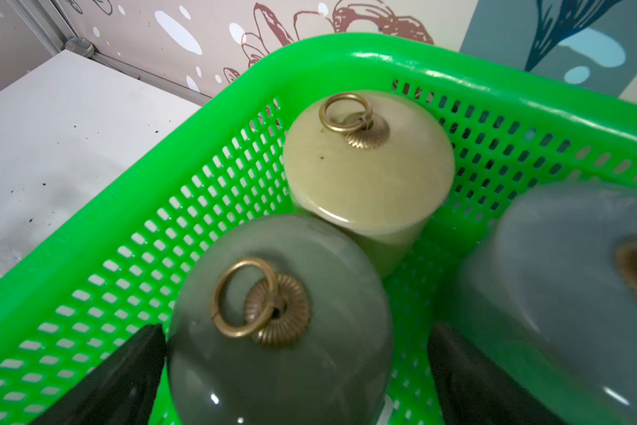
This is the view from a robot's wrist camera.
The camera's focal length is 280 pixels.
- gripper move toward the green basket @ (533, 131): right: 12.1 centimetres; up: 4.5 centimetres; forward: 7.5 centimetres
